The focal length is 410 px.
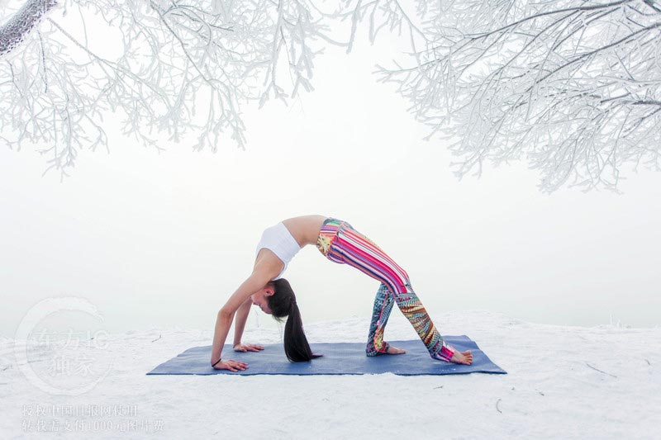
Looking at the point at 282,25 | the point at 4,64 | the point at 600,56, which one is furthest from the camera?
the point at 4,64

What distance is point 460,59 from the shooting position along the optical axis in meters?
3.00

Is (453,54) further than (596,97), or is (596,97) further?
(596,97)

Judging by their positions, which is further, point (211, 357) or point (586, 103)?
point (586, 103)

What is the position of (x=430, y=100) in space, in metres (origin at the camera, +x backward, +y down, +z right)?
(-3.04, -0.89, 0.75)

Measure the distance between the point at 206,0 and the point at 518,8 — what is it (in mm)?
2888

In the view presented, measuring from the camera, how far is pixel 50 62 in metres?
4.03

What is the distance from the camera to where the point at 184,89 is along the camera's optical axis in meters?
3.09

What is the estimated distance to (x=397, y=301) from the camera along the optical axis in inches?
95.7

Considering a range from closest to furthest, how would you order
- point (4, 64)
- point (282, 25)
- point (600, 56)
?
point (282, 25) → point (600, 56) → point (4, 64)

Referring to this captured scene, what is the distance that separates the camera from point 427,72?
2.88m

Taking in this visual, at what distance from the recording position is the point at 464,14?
3.72 m

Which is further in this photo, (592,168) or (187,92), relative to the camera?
(592,168)

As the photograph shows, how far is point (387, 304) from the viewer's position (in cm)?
269

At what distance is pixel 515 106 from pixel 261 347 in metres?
2.84

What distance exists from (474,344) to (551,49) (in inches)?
85.4

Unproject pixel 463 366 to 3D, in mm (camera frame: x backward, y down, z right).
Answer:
(-2375, 853, 778)

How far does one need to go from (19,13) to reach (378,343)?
3.16 meters

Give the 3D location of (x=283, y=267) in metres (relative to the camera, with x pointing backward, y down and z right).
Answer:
(-2.49, 0.29, -0.29)

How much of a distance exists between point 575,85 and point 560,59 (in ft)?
2.26

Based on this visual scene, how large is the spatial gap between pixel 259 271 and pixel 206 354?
40.3 inches

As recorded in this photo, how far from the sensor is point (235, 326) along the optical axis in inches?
121

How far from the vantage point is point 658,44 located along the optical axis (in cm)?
270
